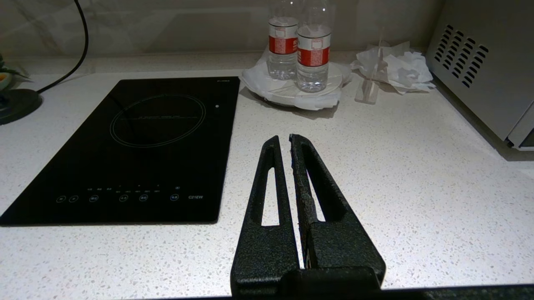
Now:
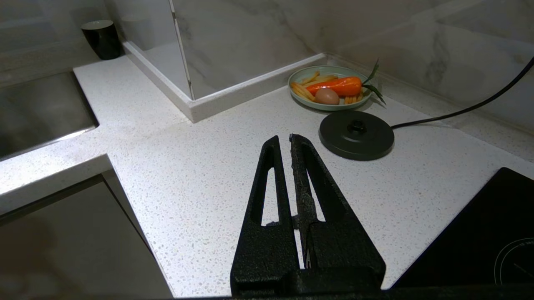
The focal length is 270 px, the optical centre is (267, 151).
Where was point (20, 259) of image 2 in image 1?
out of view
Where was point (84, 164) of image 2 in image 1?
out of view
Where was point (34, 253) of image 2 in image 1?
out of view
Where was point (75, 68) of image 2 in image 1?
out of view
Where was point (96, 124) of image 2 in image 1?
out of view
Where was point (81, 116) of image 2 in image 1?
out of view
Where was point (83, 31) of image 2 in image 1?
out of view
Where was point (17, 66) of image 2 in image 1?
out of view
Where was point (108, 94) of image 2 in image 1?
out of view
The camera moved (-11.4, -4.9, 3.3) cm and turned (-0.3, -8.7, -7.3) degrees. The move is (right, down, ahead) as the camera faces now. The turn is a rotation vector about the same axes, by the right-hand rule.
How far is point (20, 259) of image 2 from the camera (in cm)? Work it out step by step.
In image 1: out of view, so can't triangulate
Depth: about 52.2 cm
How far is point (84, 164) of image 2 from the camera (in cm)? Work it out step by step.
In image 1: out of view, so can't triangulate
Depth: about 49.7 cm
